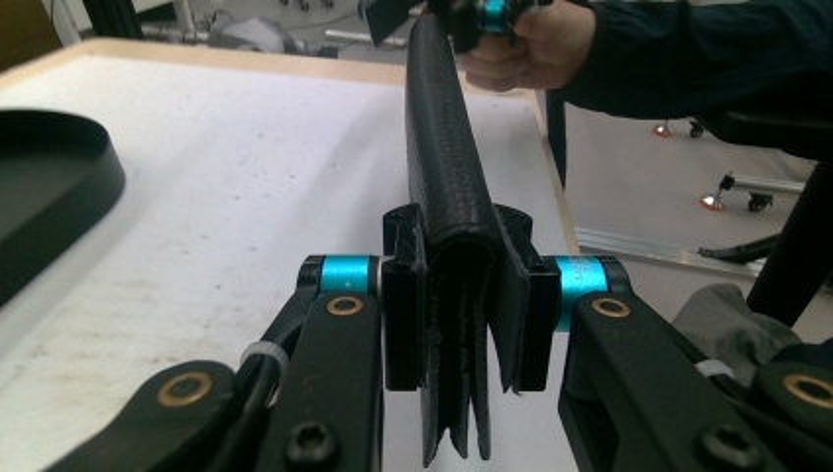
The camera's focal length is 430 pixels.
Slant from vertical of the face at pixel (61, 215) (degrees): 2
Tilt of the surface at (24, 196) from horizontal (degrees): 1
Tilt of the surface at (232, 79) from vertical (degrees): 90
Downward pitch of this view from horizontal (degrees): 41
